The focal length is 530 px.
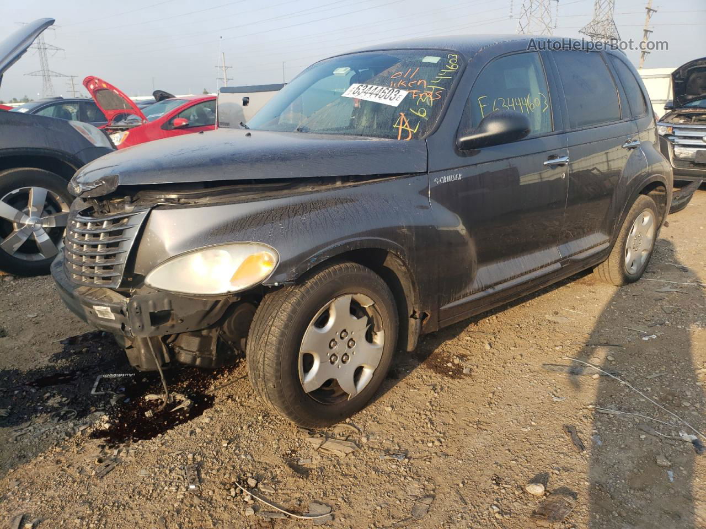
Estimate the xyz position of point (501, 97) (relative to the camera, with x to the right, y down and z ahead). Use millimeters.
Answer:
(894, -1011, 3191)

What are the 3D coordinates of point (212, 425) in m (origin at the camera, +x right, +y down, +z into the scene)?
(-0.71, 0.82, 2.69)

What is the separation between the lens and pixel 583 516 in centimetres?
209

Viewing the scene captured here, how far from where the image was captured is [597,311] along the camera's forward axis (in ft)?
13.5

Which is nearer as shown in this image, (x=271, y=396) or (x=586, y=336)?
(x=271, y=396)

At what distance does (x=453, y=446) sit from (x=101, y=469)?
5.33ft

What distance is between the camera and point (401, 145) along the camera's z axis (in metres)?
2.71

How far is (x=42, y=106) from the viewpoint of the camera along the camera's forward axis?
1018 cm

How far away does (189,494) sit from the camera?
222 cm

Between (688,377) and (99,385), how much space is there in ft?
11.3

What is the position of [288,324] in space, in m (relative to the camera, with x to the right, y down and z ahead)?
(-0.28, 0.26, 2.27)

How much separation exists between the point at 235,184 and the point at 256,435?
1240 millimetres

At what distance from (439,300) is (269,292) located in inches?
39.3

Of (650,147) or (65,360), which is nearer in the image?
(65,360)

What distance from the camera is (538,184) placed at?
329 centimetres

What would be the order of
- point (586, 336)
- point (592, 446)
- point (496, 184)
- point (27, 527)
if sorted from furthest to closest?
1. point (586, 336)
2. point (496, 184)
3. point (592, 446)
4. point (27, 527)

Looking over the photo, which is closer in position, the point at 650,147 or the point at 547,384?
the point at 547,384

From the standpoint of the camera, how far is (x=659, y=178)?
444 cm

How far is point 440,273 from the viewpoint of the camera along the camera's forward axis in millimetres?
2828

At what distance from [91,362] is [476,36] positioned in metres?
3.23

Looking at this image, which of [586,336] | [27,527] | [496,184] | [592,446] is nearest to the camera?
[27,527]

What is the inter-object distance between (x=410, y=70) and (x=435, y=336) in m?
1.77

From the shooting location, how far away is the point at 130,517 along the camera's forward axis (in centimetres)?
210
